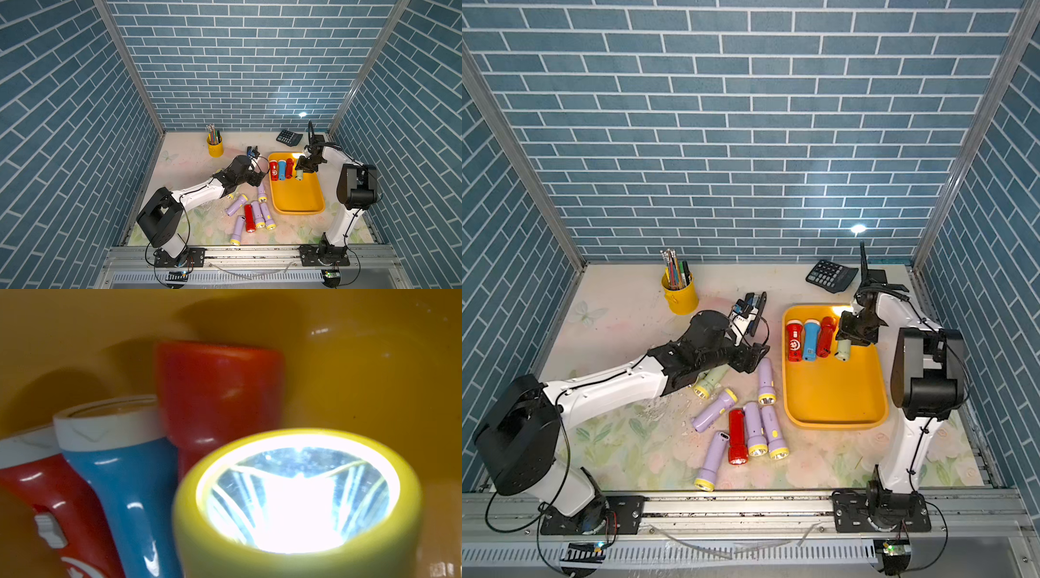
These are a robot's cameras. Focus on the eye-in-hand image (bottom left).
[request] Along the viewing direction, how far away is the point at 447,427?
[reply] approx. 95 mm
[request] Determine whether the point at 358,376 is positioned at a distance of less than 200 mm from the camera.
[reply] yes
[request] Please report the distance between the lens and the point at 59,560.
[reply] approx. 191 mm
[request] If I'm looking through this camera, how far away is the point at 458,539?
[reply] approx. 101 mm
